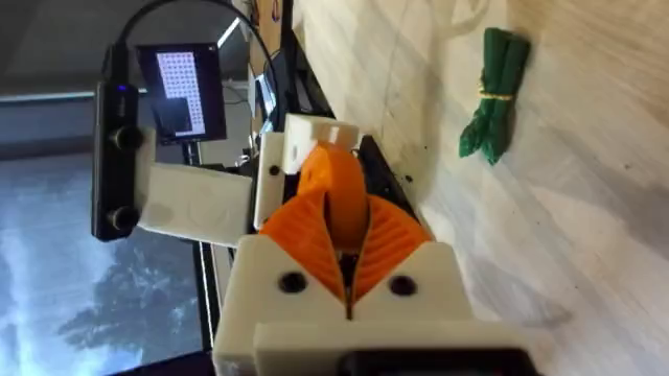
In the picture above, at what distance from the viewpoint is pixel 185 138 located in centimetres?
186.1

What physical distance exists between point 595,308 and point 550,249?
46mm

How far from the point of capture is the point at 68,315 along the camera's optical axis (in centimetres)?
191.9

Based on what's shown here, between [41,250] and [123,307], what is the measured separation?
51.1cm

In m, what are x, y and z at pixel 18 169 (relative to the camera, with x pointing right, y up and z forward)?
(-1.759, 0.069, 2.094)

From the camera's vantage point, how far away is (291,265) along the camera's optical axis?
0.136 meters

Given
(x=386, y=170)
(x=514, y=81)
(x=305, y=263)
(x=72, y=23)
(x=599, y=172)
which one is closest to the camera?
(x=305, y=263)

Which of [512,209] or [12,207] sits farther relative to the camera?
[12,207]

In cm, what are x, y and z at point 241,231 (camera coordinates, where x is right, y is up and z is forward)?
(-7.6, -3.9, 30.1)

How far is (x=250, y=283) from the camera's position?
127 millimetres

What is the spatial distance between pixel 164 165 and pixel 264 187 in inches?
3.63

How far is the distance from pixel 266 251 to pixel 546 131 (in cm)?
22.1

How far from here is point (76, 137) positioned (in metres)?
2.274

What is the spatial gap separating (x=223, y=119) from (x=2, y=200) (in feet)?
4.190

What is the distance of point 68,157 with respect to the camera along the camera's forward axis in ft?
7.269

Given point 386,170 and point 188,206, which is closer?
point 188,206

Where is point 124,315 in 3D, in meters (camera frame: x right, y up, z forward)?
(-1.131, -0.708, 2.018)

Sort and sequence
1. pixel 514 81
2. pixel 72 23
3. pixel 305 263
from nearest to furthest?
1. pixel 305 263
2. pixel 514 81
3. pixel 72 23

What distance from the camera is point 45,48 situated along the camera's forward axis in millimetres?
2144

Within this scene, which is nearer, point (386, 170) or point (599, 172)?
point (599, 172)

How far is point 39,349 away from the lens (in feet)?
5.988

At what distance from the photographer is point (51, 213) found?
81.44 inches

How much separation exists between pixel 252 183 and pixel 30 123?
2589 mm
